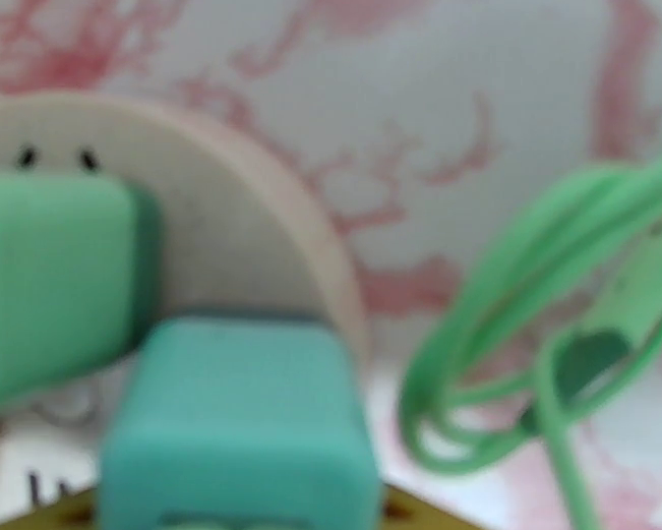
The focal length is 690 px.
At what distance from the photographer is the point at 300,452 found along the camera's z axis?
0.193ft

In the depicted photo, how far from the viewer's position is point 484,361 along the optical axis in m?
0.13

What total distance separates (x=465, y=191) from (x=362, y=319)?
30 mm

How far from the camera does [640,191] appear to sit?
0.335 feet

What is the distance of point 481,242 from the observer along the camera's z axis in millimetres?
123

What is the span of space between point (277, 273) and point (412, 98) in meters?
0.04

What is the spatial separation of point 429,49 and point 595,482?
0.09 m

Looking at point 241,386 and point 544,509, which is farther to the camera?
point 544,509

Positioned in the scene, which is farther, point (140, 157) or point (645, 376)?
point (645, 376)

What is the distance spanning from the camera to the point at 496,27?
0.380ft

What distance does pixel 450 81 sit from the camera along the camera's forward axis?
0.390ft

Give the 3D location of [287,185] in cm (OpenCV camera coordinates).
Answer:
(-0.7, -1.3, 11.1)

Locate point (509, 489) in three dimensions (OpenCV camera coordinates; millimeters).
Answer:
(38, 47, 131)

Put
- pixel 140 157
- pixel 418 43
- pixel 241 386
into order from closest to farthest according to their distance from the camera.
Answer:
pixel 241 386
pixel 140 157
pixel 418 43

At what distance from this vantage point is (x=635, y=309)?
106 millimetres

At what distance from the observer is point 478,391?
0.12 m

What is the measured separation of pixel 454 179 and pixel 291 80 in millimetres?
35

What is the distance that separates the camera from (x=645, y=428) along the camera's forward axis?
12.5 cm

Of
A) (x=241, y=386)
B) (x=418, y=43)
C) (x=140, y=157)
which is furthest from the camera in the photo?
(x=418, y=43)

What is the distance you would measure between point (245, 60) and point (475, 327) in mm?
64

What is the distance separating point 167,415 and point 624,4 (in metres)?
0.11

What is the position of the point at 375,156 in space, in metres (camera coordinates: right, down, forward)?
(0.008, -0.020, 0.123)

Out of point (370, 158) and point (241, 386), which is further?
point (370, 158)
